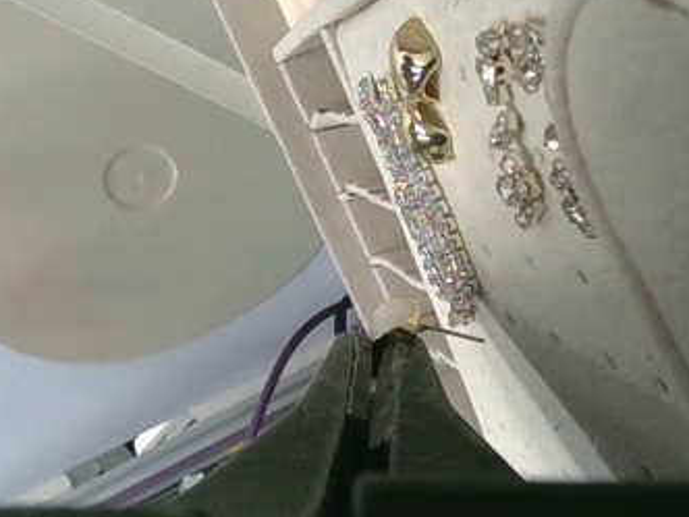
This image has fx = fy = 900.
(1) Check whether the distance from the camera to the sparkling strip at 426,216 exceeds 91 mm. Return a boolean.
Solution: true
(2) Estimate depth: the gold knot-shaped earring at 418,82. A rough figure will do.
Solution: 130 mm
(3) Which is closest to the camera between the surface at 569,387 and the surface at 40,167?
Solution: the surface at 569,387
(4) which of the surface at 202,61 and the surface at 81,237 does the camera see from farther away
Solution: the surface at 81,237
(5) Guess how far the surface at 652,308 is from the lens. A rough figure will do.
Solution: 72 mm
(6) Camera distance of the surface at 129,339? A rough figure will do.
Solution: 525 mm
